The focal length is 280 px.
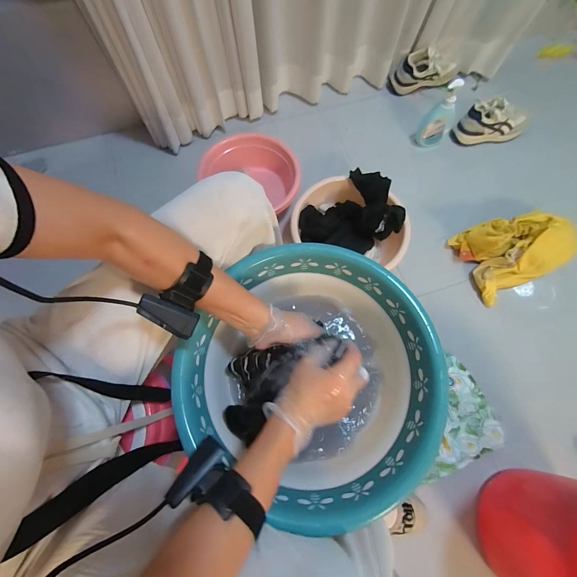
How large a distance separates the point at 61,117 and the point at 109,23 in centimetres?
42.8

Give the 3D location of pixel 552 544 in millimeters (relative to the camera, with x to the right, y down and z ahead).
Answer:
(499, 483, 523)

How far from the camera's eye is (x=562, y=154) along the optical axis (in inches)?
56.03

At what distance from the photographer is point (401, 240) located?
76.2 centimetres

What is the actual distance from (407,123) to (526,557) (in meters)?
1.263

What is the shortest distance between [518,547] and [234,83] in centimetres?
144.7

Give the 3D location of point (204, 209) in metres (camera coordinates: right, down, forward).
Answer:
(-0.108, -0.101, 0.355)

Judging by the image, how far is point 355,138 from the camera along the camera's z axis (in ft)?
3.554

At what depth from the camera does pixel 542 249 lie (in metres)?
0.803

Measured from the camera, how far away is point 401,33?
106.3 centimetres

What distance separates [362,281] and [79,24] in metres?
1.059

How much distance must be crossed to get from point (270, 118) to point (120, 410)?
3.560ft

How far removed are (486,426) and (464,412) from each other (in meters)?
0.053

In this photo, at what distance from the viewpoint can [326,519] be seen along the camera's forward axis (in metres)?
0.334

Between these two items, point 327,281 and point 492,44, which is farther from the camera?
point 492,44

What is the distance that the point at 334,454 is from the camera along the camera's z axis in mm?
448

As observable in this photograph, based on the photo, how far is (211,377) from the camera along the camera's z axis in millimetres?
503

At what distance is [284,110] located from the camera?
1.063 m

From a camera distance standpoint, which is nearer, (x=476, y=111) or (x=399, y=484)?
(x=399, y=484)

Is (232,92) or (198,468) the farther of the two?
(232,92)

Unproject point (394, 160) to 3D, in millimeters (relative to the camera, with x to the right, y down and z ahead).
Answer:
(416, -502, 1086)

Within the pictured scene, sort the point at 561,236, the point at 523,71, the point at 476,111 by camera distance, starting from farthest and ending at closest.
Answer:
the point at 523,71 > the point at 476,111 > the point at 561,236

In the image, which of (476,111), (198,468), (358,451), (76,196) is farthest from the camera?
(476,111)
